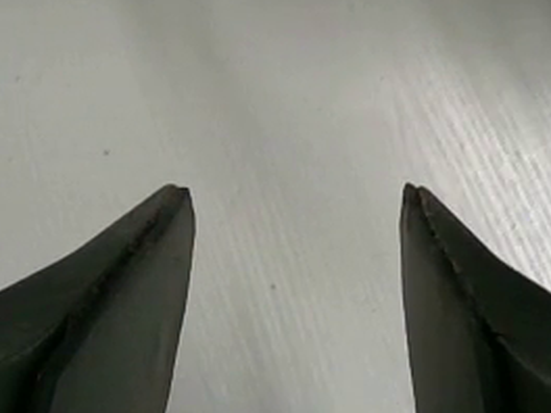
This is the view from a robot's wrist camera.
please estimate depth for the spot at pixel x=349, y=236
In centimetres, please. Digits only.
35.1

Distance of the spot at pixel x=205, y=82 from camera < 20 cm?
no

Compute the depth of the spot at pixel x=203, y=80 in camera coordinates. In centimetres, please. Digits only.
37.6

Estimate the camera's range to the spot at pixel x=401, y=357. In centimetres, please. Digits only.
33.7

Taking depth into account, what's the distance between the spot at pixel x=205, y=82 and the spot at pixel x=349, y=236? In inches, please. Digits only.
3.9

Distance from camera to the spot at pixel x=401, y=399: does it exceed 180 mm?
yes

